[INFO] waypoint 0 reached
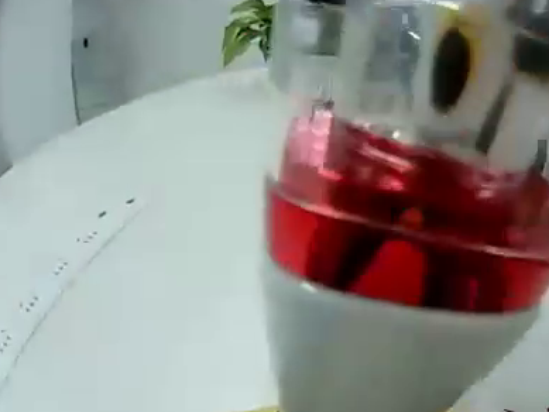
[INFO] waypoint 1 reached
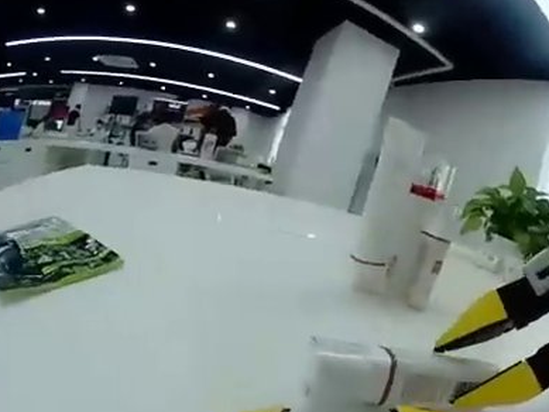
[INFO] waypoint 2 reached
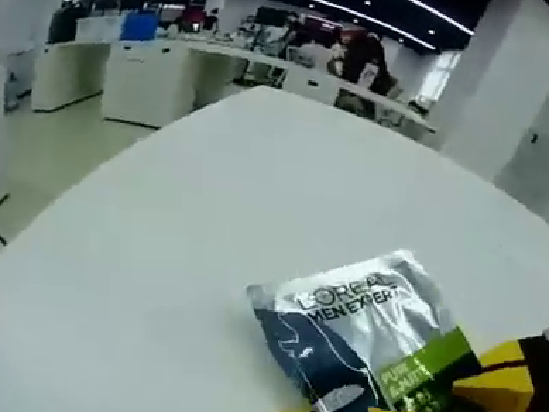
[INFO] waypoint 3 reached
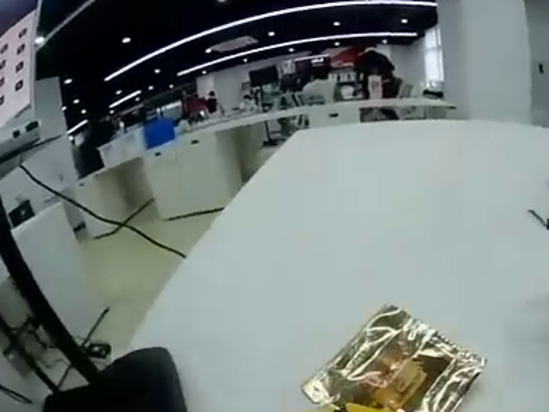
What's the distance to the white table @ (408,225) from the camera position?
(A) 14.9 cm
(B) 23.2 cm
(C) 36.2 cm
B
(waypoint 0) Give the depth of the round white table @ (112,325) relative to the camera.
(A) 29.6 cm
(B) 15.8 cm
B
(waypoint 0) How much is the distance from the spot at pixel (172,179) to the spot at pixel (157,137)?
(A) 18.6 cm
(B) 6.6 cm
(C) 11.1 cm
A
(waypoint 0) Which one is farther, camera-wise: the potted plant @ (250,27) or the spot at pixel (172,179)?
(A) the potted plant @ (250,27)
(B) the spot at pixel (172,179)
A
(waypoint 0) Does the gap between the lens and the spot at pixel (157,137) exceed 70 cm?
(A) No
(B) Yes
A
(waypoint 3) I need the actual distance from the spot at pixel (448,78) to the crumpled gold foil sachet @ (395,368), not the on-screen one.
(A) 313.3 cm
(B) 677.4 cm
A
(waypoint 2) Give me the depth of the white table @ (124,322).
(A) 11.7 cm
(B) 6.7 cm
A
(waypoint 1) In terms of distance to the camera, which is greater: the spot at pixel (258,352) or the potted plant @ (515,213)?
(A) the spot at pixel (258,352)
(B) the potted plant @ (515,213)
B
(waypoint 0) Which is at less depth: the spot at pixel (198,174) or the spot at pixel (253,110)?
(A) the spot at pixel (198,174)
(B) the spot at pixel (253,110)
A
